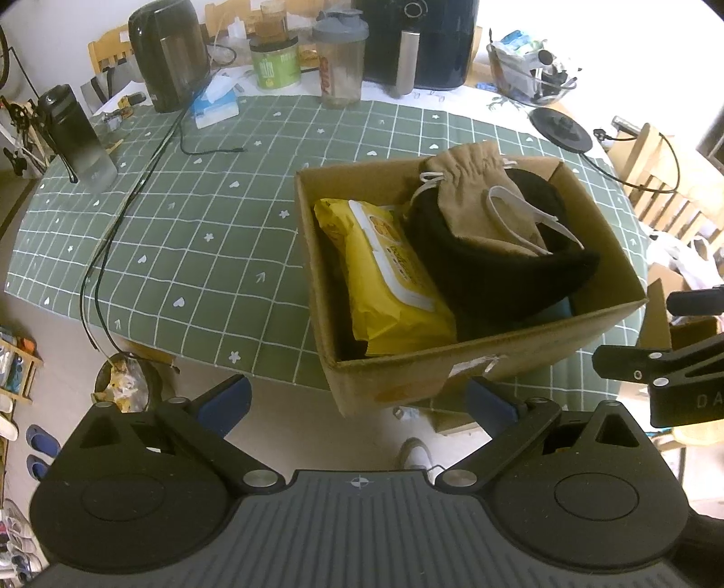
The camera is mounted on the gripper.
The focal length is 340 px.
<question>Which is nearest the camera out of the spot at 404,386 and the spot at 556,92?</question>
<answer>The spot at 404,386.</answer>
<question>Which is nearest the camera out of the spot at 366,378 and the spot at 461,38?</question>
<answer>The spot at 366,378.</answer>
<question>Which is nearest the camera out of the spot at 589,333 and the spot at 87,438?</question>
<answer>The spot at 87,438.</answer>
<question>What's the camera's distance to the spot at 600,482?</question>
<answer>Roughly 4.8 cm.</answer>
